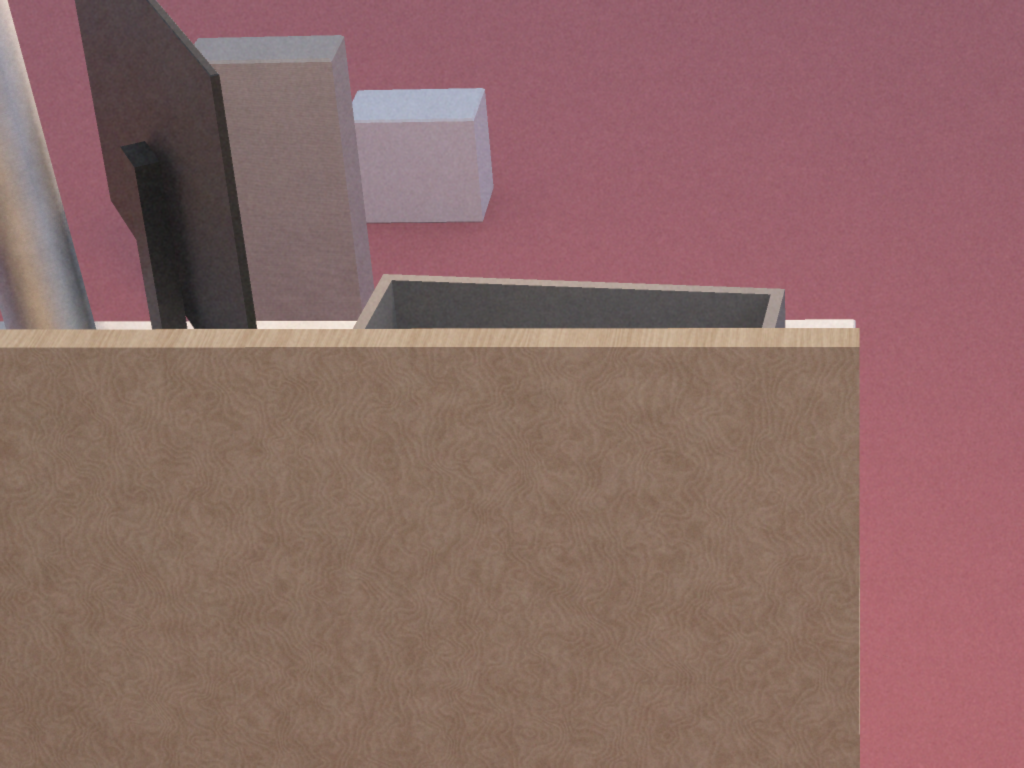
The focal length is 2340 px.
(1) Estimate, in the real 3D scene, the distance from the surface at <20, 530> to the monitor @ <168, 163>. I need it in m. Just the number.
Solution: 0.89
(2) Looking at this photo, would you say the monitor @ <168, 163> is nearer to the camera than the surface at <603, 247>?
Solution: yes
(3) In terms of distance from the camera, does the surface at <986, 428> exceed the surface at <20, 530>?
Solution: yes
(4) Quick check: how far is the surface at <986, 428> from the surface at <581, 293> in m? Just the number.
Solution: 1.36
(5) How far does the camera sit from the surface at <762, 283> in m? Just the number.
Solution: 3.90
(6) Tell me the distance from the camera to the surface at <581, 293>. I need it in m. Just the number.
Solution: 2.27
